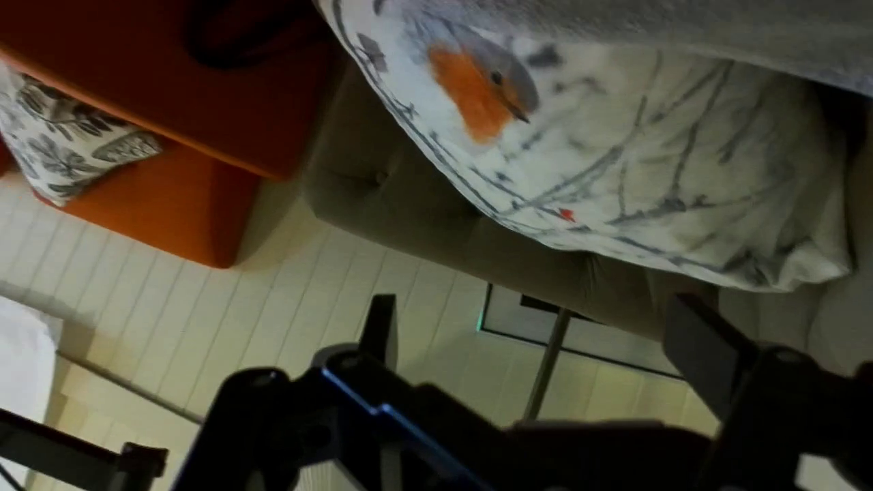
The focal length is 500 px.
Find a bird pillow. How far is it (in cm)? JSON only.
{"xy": [614, 149], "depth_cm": 36.0}
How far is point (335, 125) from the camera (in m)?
0.824
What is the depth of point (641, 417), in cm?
93.1
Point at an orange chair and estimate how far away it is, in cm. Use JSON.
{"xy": [191, 204], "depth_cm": 110.6}
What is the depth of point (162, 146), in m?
0.997
